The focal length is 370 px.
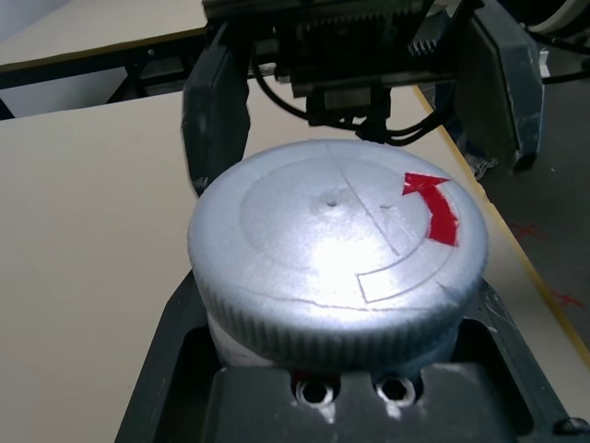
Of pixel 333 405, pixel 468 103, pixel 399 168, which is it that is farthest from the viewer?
pixel 468 103

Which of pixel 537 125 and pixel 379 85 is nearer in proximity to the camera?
pixel 537 125

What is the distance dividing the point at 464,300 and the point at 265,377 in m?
0.040

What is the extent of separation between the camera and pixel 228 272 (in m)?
0.073

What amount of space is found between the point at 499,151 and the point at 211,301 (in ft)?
0.305

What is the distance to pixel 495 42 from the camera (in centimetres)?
10.8

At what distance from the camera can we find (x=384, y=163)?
95 millimetres

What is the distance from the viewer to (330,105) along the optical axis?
6.34 inches

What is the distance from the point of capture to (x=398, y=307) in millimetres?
66

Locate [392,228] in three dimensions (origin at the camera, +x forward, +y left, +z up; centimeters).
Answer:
(7.9, -2.1, -0.1)

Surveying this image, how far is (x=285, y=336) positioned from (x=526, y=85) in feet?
0.317

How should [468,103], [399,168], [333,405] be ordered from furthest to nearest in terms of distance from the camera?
[468,103] → [399,168] → [333,405]

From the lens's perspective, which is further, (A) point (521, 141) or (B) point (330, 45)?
(B) point (330, 45)

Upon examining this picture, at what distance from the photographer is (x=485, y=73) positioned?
0.377 ft

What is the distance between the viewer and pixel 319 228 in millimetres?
80

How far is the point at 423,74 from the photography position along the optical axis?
14.7 centimetres

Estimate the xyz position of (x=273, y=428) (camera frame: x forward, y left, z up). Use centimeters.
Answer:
(6.1, 0.4, -3.5)

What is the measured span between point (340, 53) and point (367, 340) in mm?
126

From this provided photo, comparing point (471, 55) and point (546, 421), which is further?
point (471, 55)

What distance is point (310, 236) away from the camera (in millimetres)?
78

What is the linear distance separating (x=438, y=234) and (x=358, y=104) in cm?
9.9

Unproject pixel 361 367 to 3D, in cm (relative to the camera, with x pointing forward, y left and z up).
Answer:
(6.7, -1.2, -2.7)

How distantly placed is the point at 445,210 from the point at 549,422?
0.146ft
